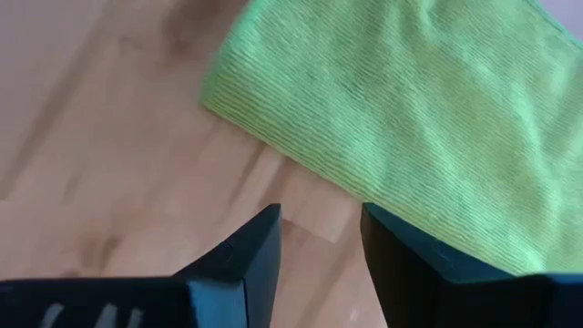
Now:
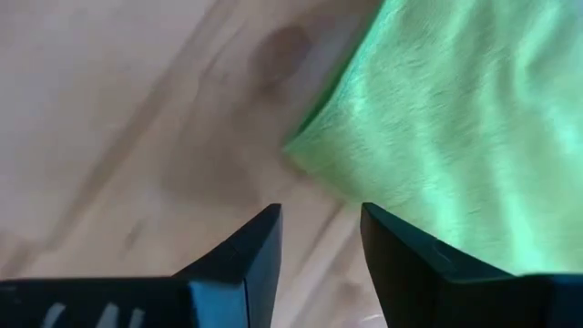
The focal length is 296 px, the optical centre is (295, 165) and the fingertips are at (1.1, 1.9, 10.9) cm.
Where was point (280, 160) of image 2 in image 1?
[197, 109]
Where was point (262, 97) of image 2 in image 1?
[176, 56]
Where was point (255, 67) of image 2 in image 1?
[167, 30]
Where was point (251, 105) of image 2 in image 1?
[166, 63]
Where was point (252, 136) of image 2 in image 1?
[170, 89]
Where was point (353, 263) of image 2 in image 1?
[283, 200]
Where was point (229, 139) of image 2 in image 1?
[149, 94]
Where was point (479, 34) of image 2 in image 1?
out of view
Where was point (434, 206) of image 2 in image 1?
[356, 144]
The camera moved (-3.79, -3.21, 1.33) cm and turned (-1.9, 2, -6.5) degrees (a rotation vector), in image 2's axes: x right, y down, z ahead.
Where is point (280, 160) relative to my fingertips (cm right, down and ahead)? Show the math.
Same point in image 1: (197, 109)
Lens distortion: small
With the camera's turn undone = (197, 109) rotated by (1.9, -2, 6.5) degrees = (192, 86)
Parallax in x = 192 - 280 = -88 px
Pixels from centre = 192 - 295 = -103 px
Depth = (focal length · move right - pixels from centre · move ahead) / parallax = (296 · (-3.79) - (-103) · 1.33) / (-88) = (-1121.84 - (-136.99)) / (-88) = -984.85 / (-88) = 11.2 cm
Right of the camera = (x - centre x) · depth / focal length = (280 - 295) · 11.2 / 296 = -0.6 cm
Down from the camera = (y - centre y) · depth / focal length = (160 - 165) · 11.2 / 296 = -0.2 cm
Offset = (right, down, depth) - fingertips = (-0.6, -0.2, 11.2) - (1.1, 1.9, 10.9) = (-1.7, -2.1, 0.3) cm
Between the fingers? no
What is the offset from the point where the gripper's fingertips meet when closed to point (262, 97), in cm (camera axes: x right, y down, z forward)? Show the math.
Same point in image 1: (176, 56)
Lens distortion: small
With the camera's turn undone = (176, 56) rotated by (1.9, -2, 6.5) degrees = (176, 29)
Parallax in x = 176 - 262 = -86 px
Pixels from centre = 176 - 295 = -119 px
Depth = (focal length · move right - pixels from centre · move ahead) / parallax = (296 · (-3.79) - (-119) · 1.33) / (-86) = (-1121.84 - (-158.27)) / (-86) = -963.57 / (-86) = 11.2 cm
Right of the camera = (x - centre x) · depth / focal length = (262 - 295) · 11.2 / 296 = -1.2 cm
Down from the camera = (y - centre y) · depth / focal length = (97 - 165) · 11.2 / 296 = -2.6 cm
Offset = (right, down, depth) - fingertips = (-1.2, -2.6, 11.2) - (1.1, 1.9, 10.9) = (-2.3, -4.5, 0.3) cm
Between the fingers? no
